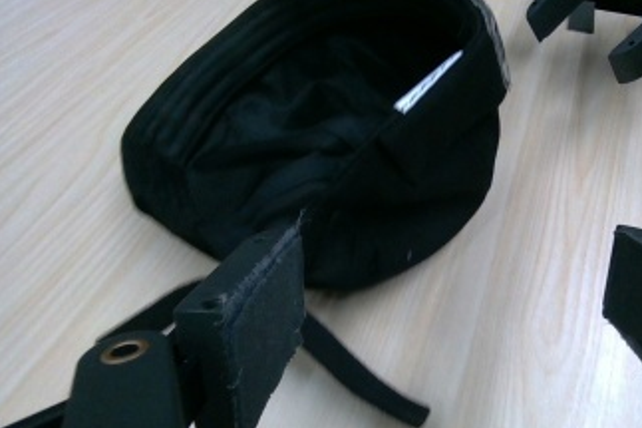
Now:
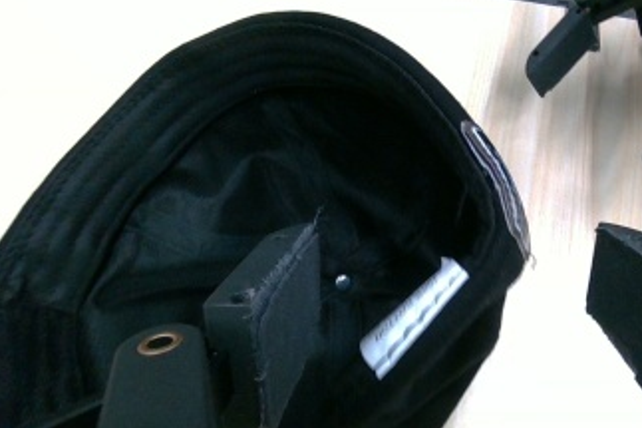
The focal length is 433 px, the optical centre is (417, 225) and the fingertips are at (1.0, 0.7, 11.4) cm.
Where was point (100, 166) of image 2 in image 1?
[214, 65]
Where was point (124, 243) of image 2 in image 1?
[219, 129]
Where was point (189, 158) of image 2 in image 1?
[271, 74]
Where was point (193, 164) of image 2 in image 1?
[274, 79]
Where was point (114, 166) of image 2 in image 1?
[224, 66]
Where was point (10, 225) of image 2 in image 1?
[151, 95]
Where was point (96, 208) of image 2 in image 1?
[205, 95]
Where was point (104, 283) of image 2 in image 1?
[202, 154]
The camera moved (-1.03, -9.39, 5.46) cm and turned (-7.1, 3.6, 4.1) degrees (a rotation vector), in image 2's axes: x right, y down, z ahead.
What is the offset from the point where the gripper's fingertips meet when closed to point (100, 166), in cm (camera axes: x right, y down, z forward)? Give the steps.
In image 1: (214, 65)
Lens distortion: small
Without the rotation = (214, 65) rotated by (7.1, -3.6, -4.1) degrees = (153, 12)
Parallax in y = 12 - 166 = -154 px
Pixels from centre = 12 - 225 = -213 px
Depth = (focal length * move down - pixels from centre * move ahead) / parallax = (433 * (-9.39) - (-213) * 5.46) / (-154) = (-4065.87 - (-1162.98)) / (-154) = -2902.89 / (-154) = 18.8 cm
Right of the camera ≈ -13.9 cm
Down from the camera ≈ -2.6 cm
Offset = (right, down, depth) - fingertips = (-13.9, -2.6, 18.8) - (1.0, 0.7, 11.4) = (-14.9, -3.3, 7.4) cm
Between the fingers? no
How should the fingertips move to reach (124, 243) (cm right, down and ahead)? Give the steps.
In image 1: (219, 129)
Lens distortion: small
Without the rotation = (219, 129) rotated by (7.1, -3.6, -4.1) degrees = (168, 83)
Parallax in y = 83 - 243 = -160 px
Pixels from centre = 83 - 225 = -142 px
Depth = (focal length * move down - pixels from centre * move ahead) / parallax = (433 * (-9.39) - (-142) * 5.46) / (-160) = (-4065.87 - (-775.32)) / (-160) = -3290.55 / (-160) = 20.6 cm
Right of the camera ≈ -14.1 cm
Down from the camera ≈ 0.9 cm
Offset = (right, down, depth) - fingertips = (-14.1, 0.9, 20.6) - (1.0, 0.7, 11.4) = (-15.1, 0.2, 9.2) cm
Between the fingers? no
